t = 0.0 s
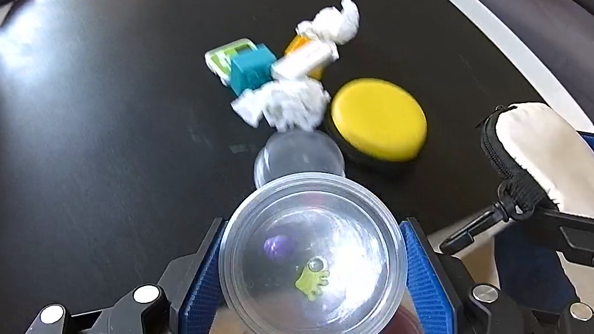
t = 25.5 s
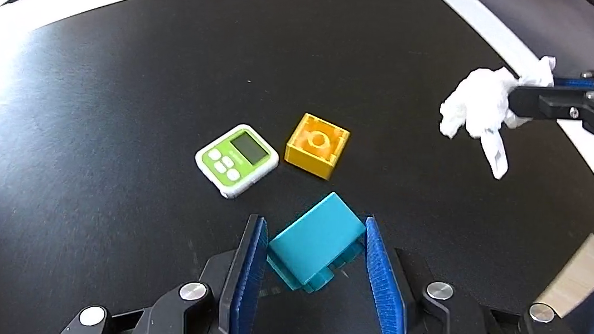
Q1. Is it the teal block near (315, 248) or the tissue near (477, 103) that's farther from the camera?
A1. The tissue

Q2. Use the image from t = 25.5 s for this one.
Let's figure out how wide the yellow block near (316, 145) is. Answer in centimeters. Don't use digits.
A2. Three centimetres

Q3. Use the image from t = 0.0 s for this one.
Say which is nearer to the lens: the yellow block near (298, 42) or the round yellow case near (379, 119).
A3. The round yellow case

